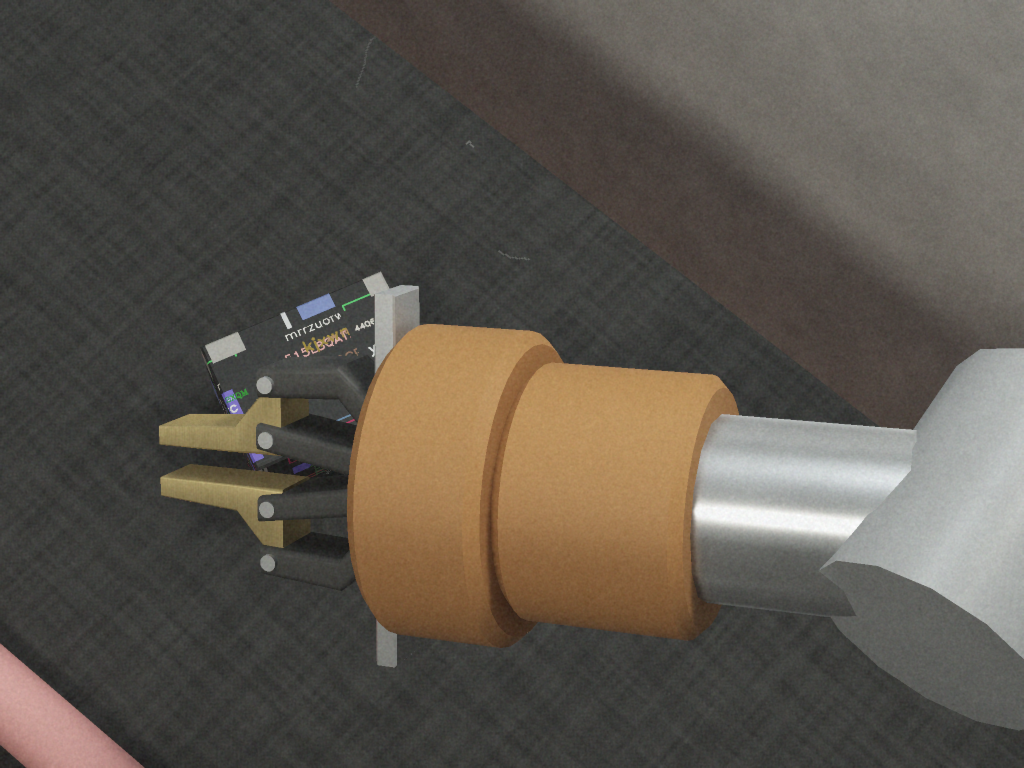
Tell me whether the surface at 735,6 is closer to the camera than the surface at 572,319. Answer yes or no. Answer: No
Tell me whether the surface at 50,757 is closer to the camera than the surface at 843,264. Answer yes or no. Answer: Yes
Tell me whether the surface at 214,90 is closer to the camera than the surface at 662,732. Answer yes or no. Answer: No
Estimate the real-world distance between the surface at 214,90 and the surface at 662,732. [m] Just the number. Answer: 0.316
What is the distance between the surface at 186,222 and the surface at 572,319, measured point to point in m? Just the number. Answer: 0.157
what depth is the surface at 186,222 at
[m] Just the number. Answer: 0.730
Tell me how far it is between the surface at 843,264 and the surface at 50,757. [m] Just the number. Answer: 0.676
